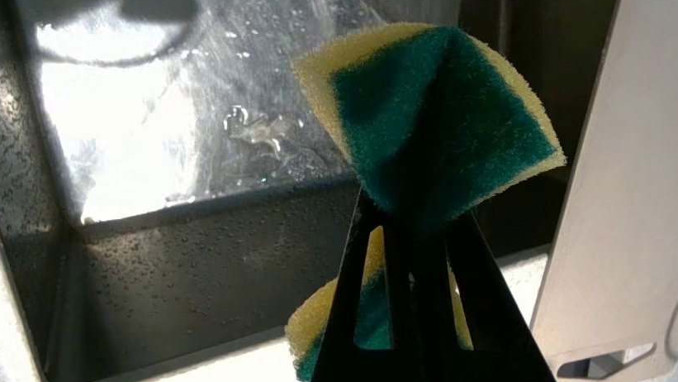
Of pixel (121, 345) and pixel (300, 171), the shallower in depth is pixel (121, 345).
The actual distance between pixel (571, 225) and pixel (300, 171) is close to 27cm.
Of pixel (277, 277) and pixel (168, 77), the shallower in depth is pixel (277, 277).
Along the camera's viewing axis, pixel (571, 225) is 42cm out.
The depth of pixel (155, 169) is 49cm.
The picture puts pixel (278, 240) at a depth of 47cm.
